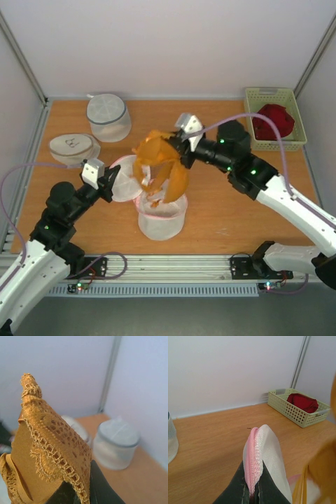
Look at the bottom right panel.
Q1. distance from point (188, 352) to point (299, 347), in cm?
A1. 63.3 cm.

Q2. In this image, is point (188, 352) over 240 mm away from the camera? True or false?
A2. True.

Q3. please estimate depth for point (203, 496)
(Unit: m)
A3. 0.321 m.

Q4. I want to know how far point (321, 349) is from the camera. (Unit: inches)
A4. 29.7 in.

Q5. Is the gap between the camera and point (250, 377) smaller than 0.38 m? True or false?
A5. False.

